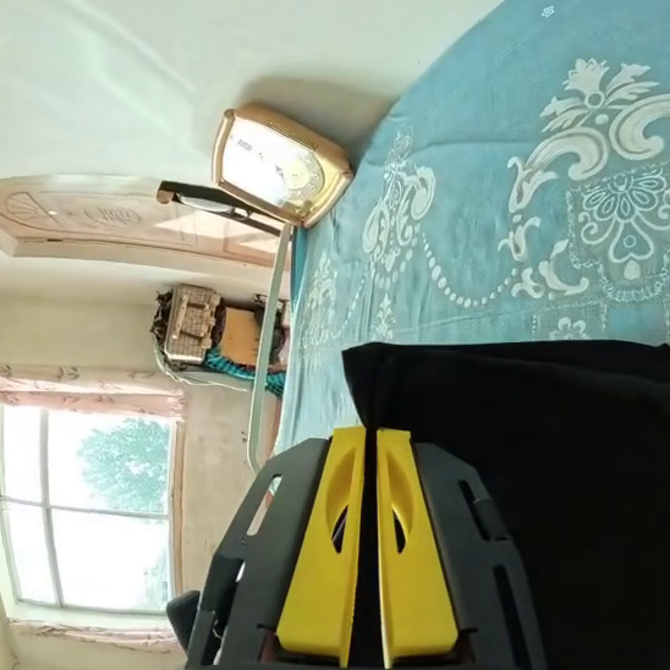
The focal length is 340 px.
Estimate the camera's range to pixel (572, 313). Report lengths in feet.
0.7 feet
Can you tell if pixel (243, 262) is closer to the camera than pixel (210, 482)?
yes
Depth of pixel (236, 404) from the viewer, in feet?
9.9 feet
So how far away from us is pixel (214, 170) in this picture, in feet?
3.2 feet
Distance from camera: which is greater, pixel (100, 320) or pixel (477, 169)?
pixel (100, 320)
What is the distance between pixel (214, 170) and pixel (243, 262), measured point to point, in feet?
3.9 feet
